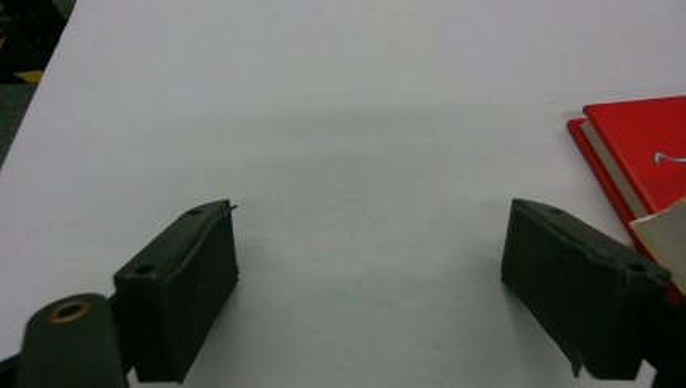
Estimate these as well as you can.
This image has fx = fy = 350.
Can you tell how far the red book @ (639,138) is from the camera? approx. 11.2 centimeters
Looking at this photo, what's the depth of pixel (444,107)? approx. 13.4 centimeters
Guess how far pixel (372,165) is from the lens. approx. 12.1 centimeters
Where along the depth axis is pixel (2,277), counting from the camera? approx. 10.1 centimeters
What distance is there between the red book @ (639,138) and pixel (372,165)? approx. 8.6 centimeters
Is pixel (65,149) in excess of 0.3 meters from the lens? no
